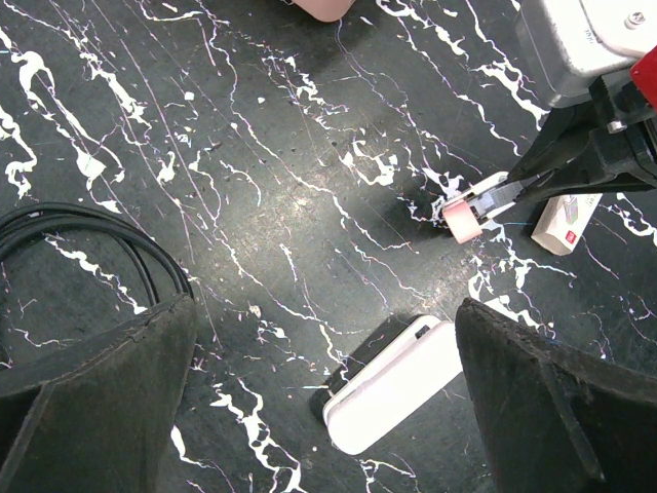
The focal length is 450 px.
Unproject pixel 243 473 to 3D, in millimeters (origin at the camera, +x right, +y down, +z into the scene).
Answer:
(-56, 149, 289)

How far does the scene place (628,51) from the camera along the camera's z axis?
0.135 m

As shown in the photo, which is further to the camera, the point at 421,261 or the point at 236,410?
the point at 421,261

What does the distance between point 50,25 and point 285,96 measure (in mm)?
161

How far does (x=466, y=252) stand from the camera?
330mm

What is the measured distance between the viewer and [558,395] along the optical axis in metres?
0.081

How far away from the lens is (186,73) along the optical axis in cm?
30.6

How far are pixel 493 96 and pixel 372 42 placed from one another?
10.3 centimetres

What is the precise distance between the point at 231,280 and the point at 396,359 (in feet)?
0.393

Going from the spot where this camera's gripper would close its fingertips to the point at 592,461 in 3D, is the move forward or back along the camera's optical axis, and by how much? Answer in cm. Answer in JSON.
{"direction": "back", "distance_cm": 7.9}

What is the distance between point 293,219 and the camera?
0.310m

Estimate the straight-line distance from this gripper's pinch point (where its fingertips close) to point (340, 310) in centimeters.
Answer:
16.3

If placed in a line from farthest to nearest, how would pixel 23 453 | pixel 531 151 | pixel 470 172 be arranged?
pixel 470 172, pixel 531 151, pixel 23 453

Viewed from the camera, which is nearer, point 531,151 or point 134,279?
point 531,151

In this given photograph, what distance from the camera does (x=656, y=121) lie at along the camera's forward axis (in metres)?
0.175

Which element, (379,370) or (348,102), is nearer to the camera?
(379,370)

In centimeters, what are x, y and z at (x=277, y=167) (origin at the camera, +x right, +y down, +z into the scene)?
(-3.5, -5.5, 31.1)

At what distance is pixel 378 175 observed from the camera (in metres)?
0.323

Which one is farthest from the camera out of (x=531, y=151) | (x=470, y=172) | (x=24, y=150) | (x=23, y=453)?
(x=470, y=172)

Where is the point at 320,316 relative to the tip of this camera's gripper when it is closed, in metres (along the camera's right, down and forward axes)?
(-0.004, 0.029, 0.158)

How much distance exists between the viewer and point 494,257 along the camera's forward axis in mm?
333

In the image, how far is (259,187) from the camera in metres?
0.308

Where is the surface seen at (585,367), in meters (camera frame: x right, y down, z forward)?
(0.050, 0.023, 0.085)

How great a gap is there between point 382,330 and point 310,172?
12.3cm

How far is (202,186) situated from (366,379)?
0.167m

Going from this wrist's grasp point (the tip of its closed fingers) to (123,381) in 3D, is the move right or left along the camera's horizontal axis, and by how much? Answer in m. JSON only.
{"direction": "left", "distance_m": 0.044}

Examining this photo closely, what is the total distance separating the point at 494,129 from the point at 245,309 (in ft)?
0.758
